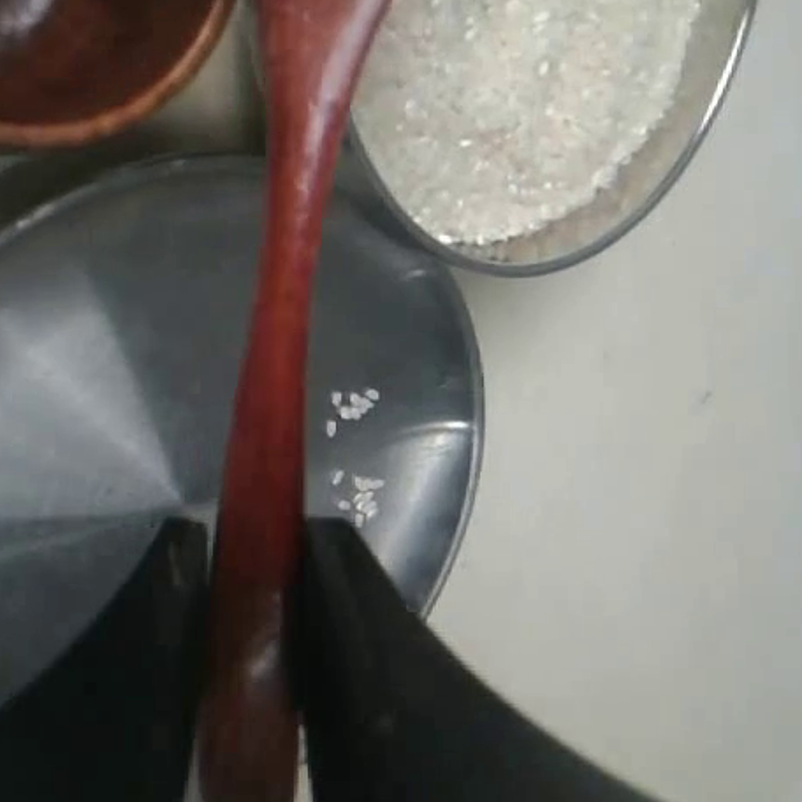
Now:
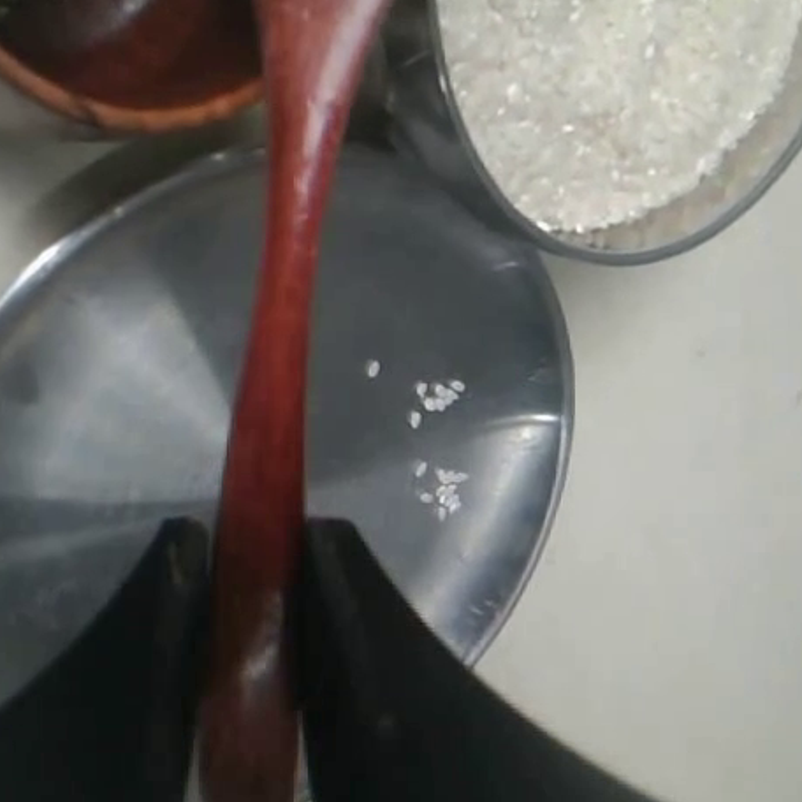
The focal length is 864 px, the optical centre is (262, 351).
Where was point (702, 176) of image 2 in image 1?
[598, 189]
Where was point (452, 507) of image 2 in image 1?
[370, 513]
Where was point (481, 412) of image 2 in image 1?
[395, 420]
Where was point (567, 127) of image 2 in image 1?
[464, 142]
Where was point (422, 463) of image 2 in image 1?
[339, 471]
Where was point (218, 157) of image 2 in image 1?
[123, 170]
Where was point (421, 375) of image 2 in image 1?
[336, 384]
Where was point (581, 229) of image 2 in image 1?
[482, 241]
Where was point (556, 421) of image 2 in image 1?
[468, 428]
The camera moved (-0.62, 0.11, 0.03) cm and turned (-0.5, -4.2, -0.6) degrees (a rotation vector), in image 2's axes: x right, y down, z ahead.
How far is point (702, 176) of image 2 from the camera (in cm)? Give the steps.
Match in image 1: (598, 189)
Lens distortion: small
Without the rotation = (598, 189) rotated by (0.5, 4.2, 0.6) degrees = (676, 180)
Shift in x = 676 − 702 = -26 px
Pixels from centre = 676 − 262 = 414 px
Depth = (focal length × move right − pixels from centre × move ahead) ÷ shift = (864 × (-0.62) − 414 × 0.03) ÷ (-26) = (-535.68 − 12.42) ÷ (-26) = -548.1 ÷ (-26) = 21.1 cm
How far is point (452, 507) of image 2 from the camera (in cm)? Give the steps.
Match in image 1: (370, 513)
Lens distortion: small
Without the rotation = (370, 513) rotated by (0.5, 4.2, 0.6) degrees = (433, 509)
Shift in x = 433 − 452 = -19 px
Pixels from centre = 433 − 262 = 171 px
Depth = (focal length × move right − pixels from centre × move ahead) ÷ shift = (864 × (-0.62) − 171 × 0.03) ÷ (-19) = (-535.68 − 5.13) ÷ (-19) = -540.81 ÷ (-19) = 28.5 cm
